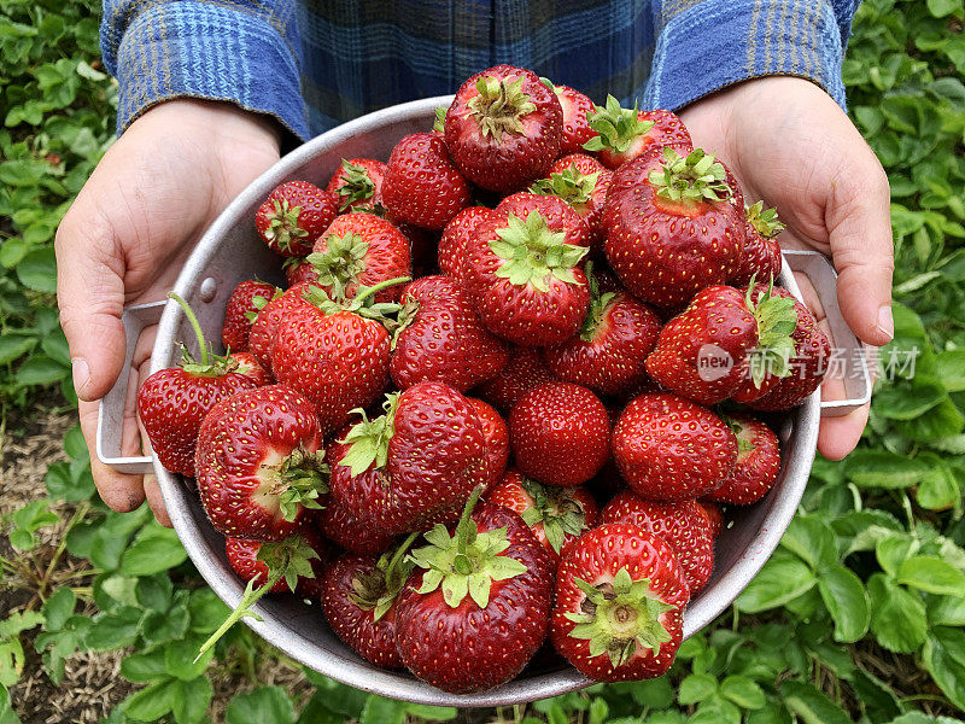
Operator: Hey, how wide's the strawberry at pixel 475,602 in centimeters? A rough figure will do. Just the number.
Robot: 4
Operator: Need the colander handle at pixel 121,393's length. Report lengths in centimeters. A rough figure will do. Just the number.
Robot: 6
Operator: Planning a pinch grasp: is the pile of strawberries at pixel 496,389 narrower than the 9 cm finger gap? Write 1 for yes and 0 for no.
Robot: 0
